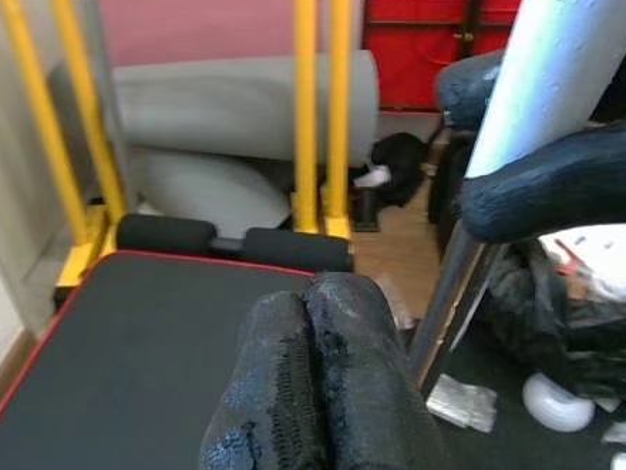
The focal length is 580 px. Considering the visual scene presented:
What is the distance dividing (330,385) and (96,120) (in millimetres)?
1102

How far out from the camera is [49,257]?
122.2 centimetres

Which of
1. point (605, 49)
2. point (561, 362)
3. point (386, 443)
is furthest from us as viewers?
point (561, 362)

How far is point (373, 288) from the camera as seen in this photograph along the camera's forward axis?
0.310ft

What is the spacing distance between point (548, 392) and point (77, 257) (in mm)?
891

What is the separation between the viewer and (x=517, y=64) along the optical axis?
4.68 inches

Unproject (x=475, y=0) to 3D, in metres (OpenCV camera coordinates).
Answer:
(0.323, -0.467, 1.150)

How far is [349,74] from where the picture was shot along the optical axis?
3.759 feet

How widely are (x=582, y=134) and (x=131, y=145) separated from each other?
103.3cm

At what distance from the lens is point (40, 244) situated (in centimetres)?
120.5

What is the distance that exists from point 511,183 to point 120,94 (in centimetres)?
102.0

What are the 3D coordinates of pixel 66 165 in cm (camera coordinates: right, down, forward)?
(-47.1, -13.2, 106.6)

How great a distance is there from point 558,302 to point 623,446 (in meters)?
0.247

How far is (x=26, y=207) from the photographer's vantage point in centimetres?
113.8

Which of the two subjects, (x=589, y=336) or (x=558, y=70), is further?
(x=589, y=336)

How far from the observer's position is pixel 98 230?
1208 mm

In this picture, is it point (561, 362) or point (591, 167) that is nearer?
point (591, 167)

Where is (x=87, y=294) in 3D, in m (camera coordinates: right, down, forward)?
(-0.234, 0.061, 0.586)

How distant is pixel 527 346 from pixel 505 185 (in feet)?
2.771

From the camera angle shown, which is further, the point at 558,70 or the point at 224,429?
the point at 558,70

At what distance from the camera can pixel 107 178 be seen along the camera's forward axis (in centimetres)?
115.0

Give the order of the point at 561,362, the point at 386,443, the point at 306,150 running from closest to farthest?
the point at 386,443 < the point at 561,362 < the point at 306,150

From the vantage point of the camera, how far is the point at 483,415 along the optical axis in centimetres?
95.9
